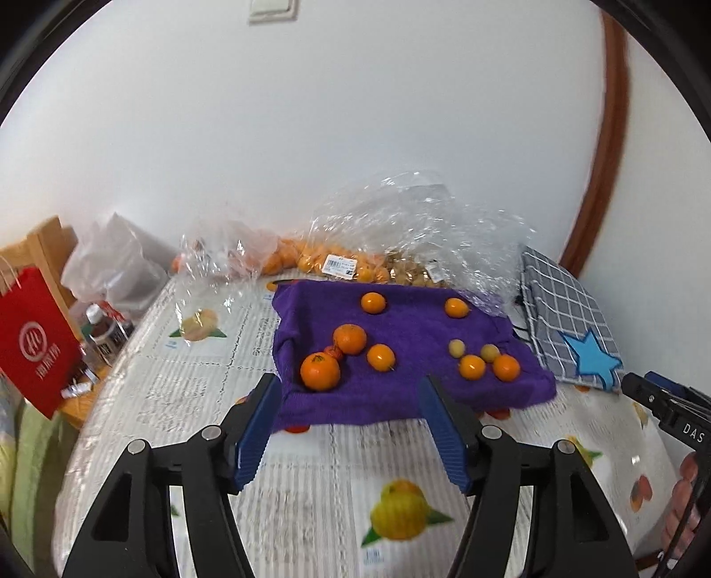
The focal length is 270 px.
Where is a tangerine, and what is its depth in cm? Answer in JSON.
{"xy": [319, 372], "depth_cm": 27.4}
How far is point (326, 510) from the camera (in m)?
0.19
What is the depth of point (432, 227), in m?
0.47
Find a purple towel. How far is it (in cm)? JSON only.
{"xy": [413, 326], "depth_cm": 39.9}
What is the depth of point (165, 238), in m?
0.52
